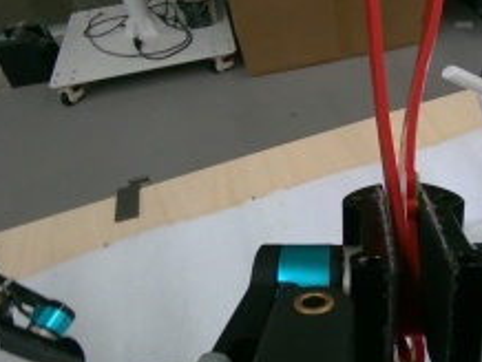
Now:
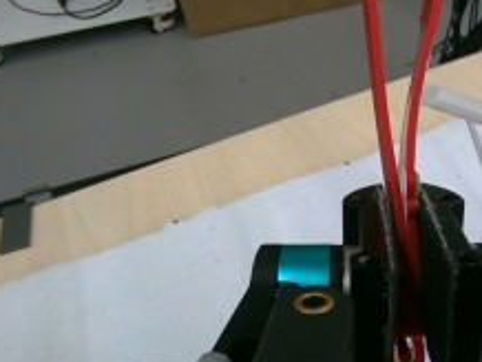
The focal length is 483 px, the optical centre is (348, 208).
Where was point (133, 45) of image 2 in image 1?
[197, 83]
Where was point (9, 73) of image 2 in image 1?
[89, 106]
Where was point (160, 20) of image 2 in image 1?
[221, 61]
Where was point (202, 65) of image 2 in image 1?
[257, 101]
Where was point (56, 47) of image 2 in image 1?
[129, 84]
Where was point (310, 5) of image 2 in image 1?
[357, 49]
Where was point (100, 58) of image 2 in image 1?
[167, 94]
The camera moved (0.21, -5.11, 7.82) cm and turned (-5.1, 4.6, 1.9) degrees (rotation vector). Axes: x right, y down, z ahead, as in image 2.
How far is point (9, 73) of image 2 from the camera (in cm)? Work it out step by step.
Match in image 1: (89, 106)
Lens distortion: small
Without the rotation = (89, 106) rotated by (5.1, -4.6, -1.9) degrees = (26, 64)
Disparity in x = 26 - 9 = 17 px
Pixels from centre = 26 - 348 = -322 px
Depth = (focal length × move right - pixels from centre × move ahead) / disparity = (483 × 0.21 - (-322) × 7.82) / 17 = (101.43 - (-2518.04)) / 17 = 2619.47 / 17 = 154.1 cm
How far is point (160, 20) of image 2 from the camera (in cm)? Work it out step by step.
Match in image 1: (221, 61)
Lens distortion: small
Without the rotation = (221, 61) rotated by (5.1, -4.6, -1.9) degrees = (168, 13)
Disparity in x = 168 - 160 = 8 px, too small to triangulate
Depth ≈ 165.0 cm
